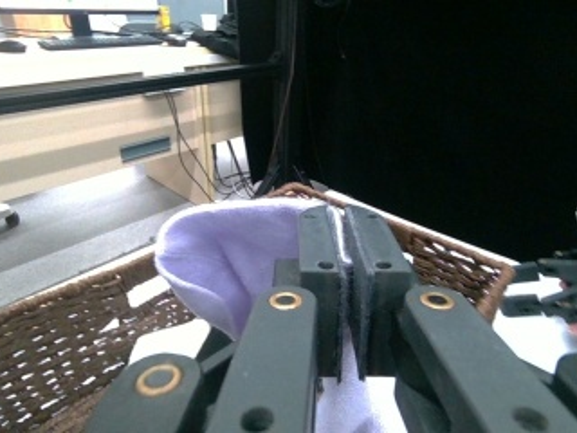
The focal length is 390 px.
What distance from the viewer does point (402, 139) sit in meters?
1.446

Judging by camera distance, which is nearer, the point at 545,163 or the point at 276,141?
the point at 545,163

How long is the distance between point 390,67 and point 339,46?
245 mm

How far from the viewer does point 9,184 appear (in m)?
1.329

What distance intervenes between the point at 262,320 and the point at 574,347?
0.488 metres

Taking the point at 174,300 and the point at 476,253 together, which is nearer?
the point at 476,253

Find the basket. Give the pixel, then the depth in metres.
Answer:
(29, 343), 0.306 metres

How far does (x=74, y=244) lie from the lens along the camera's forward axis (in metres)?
1.672

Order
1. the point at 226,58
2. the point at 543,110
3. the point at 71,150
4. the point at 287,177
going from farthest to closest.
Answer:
1. the point at 287,177
2. the point at 226,58
3. the point at 71,150
4. the point at 543,110

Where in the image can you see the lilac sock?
[220, 262]

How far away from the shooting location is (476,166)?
4.182 ft

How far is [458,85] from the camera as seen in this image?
4.038ft

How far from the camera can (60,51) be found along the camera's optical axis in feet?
4.604

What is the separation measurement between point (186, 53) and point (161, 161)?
710mm

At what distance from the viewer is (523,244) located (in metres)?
1.246

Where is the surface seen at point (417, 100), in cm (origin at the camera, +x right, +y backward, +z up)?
(44.9, -135.1, 40.5)

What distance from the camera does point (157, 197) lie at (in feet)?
6.782

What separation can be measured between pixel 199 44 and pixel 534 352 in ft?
5.584

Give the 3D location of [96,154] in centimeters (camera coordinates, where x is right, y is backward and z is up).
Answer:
(-72.5, -148.8, 23.5)
